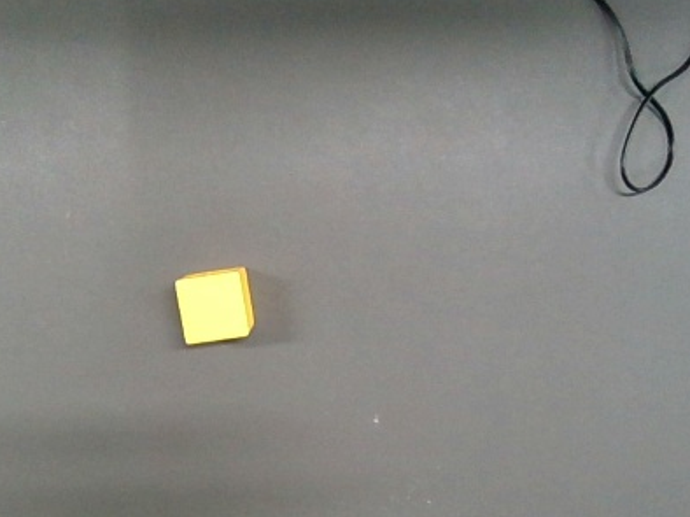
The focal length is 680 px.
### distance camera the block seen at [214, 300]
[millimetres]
516

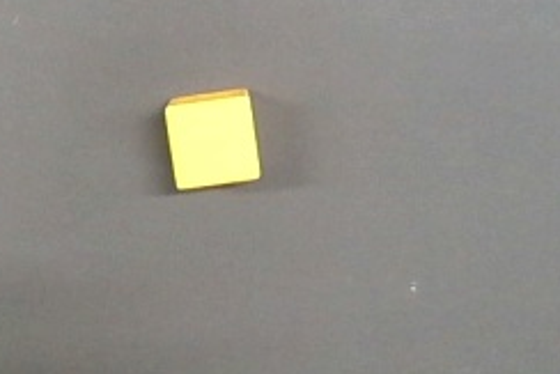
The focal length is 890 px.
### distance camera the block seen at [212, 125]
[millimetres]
519

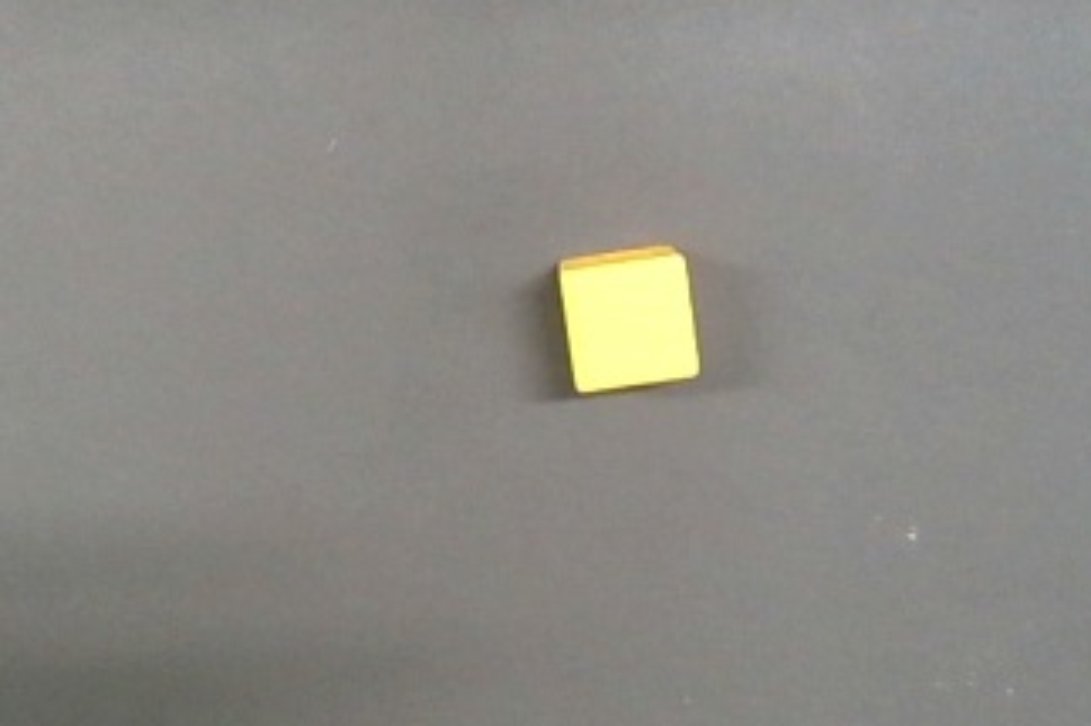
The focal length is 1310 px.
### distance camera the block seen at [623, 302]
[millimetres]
523

